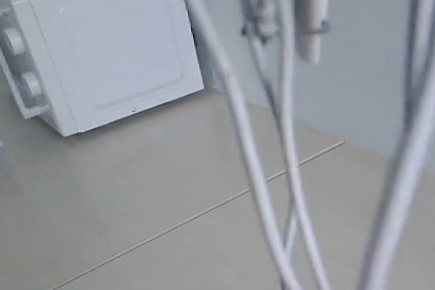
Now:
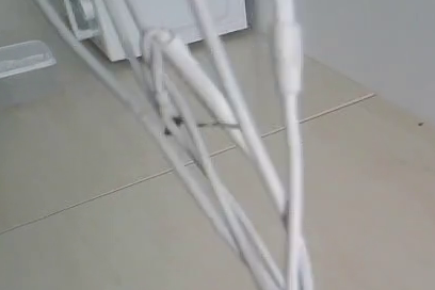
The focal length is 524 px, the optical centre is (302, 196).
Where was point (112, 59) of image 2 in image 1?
[64, 134]
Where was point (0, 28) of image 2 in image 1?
out of view
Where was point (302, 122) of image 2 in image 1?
[274, 178]
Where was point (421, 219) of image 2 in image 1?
[417, 268]
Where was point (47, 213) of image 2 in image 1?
out of view
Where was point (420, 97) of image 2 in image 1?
[393, 140]
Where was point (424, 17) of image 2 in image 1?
[388, 60]
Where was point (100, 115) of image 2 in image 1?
[56, 195]
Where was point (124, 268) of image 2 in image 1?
out of view
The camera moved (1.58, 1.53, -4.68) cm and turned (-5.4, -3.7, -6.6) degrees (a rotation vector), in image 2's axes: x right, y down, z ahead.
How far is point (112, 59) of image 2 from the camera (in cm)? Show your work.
Same point in image 1: (64, 134)
Lens distortion: small
With the camera's turn undone = (64, 134) rotated by (5.4, 3.7, 6.6) degrees = (111, 61)
Parallax in y = 61 - 59 = 2 px, too small to triangulate
Depth by eye ~ 101.2 cm
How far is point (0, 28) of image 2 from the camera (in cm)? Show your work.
Same point in image 1: out of view, so can't triangulate
Depth by eye ~ 121.5 cm
